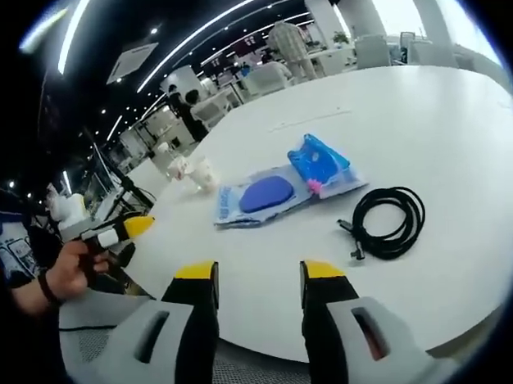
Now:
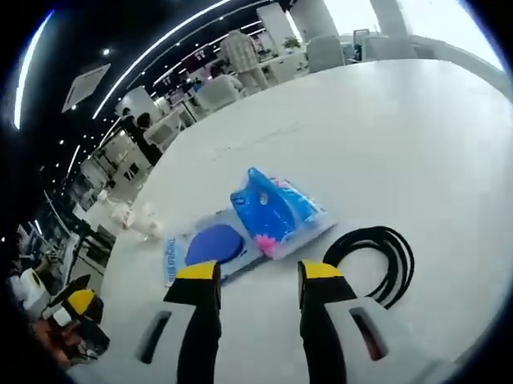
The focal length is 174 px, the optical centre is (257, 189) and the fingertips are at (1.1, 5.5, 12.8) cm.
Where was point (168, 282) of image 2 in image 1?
[219, 220]
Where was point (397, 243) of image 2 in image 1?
[412, 202]
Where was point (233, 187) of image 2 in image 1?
[289, 148]
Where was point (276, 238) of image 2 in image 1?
[323, 182]
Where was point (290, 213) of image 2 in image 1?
[335, 165]
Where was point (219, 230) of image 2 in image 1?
[273, 180]
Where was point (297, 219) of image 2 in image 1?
[340, 168]
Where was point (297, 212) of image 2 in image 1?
[341, 165]
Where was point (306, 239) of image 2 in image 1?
[345, 188]
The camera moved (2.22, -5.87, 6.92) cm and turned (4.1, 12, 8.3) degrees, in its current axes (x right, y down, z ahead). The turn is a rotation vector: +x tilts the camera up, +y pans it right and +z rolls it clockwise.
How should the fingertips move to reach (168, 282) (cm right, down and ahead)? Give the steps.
Match in image 1: (219, 220)
Lens distortion: too large to triangulate
Estimated depth ≈ 23.7 cm
Right of the camera ≈ -15.3 cm
Down from the camera ≈ 16.0 cm
Offset = (right, down, depth) - fingertips = (-15.3, 16.0, 23.7) - (1.1, 5.5, 12.8) = (-16.4, 10.5, 10.9) cm
Would closing now pinch that exact spot? no
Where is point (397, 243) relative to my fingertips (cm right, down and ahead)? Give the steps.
Match in image 1: (412, 202)
Lens distortion: too large to triangulate
Estimated depth ≈ 14.2 cm
Right of the camera ≈ 15.9 cm
Down from the camera ≈ 6.1 cm
Offset = (right, down, depth) - fingertips = (15.9, 6.1, 14.2) - (1.1, 5.5, 12.8) = (14.8, 0.6, 1.4) cm
Would closing now pinch that exact spot? no
